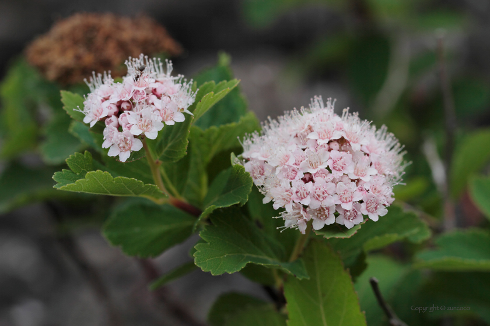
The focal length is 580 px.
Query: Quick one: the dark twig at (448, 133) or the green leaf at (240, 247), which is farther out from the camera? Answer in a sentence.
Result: Between the green leaf at (240, 247) and the dark twig at (448, 133), the more distant from the lens is the dark twig.
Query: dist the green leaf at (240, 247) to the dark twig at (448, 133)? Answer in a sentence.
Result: The estimated distance from the dark twig at (448, 133) to the green leaf at (240, 247) is 3.6 inches.
